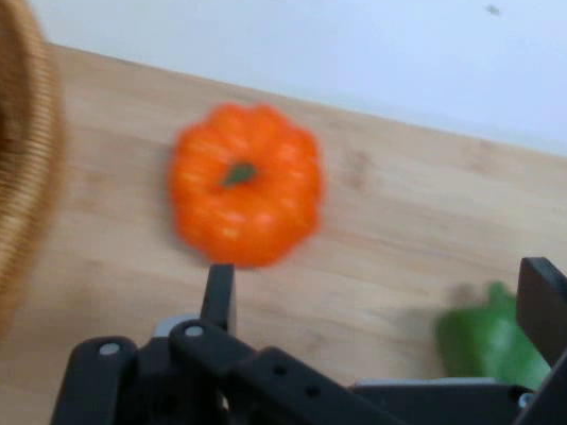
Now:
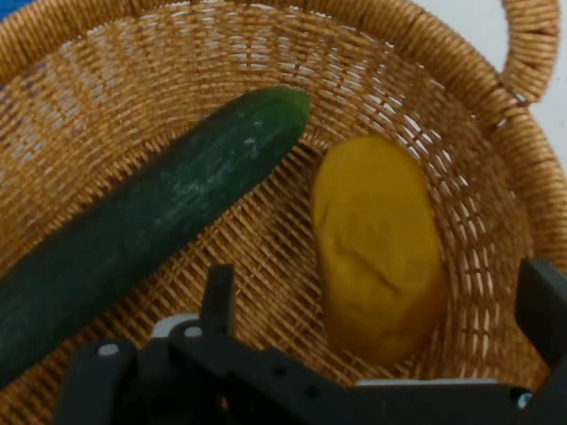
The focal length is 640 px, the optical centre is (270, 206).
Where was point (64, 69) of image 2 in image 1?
out of view
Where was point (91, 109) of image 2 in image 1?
out of view
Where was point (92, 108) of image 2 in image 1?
out of view
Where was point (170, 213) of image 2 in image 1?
out of view
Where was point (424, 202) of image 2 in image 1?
out of view
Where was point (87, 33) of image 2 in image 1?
out of view
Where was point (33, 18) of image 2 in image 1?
out of view
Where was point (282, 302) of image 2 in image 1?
out of view
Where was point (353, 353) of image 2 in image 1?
out of view
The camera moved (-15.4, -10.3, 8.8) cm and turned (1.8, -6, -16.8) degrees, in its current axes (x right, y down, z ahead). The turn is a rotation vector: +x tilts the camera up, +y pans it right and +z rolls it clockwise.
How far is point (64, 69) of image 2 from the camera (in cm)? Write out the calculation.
Match in image 1: out of view, so can't triangulate
Estimated depth ≈ 29.4 cm
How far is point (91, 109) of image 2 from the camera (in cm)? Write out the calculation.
Match in image 1: out of view, so can't triangulate
Estimated depth ≈ 31.2 cm
